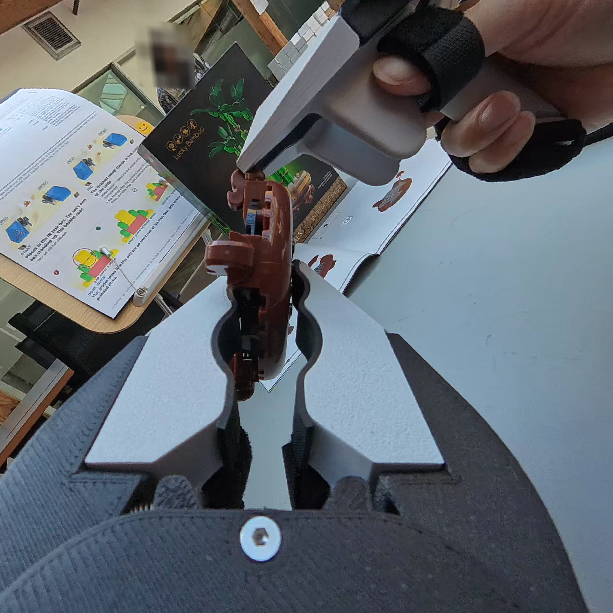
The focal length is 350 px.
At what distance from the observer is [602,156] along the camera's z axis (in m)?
0.279

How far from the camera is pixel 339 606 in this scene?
45 mm

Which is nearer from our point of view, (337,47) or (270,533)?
(270,533)

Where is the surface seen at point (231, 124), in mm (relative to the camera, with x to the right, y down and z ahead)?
(-108, -250, 459)

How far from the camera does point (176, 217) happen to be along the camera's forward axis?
52.4 cm

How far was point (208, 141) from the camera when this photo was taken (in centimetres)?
44.9

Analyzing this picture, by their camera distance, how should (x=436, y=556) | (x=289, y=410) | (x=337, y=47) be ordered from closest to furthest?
(x=436, y=556)
(x=337, y=47)
(x=289, y=410)

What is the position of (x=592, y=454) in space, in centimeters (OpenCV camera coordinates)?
(12.8, 6.7, 17.5)

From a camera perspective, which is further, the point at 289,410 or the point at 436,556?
the point at 289,410

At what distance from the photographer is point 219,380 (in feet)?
0.262

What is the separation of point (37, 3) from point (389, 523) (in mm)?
5708

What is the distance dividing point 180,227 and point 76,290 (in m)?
0.174

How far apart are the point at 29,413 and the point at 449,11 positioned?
71.08 inches

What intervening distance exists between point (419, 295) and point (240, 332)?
0.234 meters

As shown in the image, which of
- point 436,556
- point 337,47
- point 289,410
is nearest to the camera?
point 436,556

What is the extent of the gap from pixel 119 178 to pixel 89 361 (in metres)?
0.860

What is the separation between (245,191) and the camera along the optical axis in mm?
129

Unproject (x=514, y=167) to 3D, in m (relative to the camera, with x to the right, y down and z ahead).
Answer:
(0.099, -0.069, 0.180)

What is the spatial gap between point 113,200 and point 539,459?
566 millimetres

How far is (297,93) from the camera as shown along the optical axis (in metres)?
0.129

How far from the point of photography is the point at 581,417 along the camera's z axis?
187mm

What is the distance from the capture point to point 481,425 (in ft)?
0.247
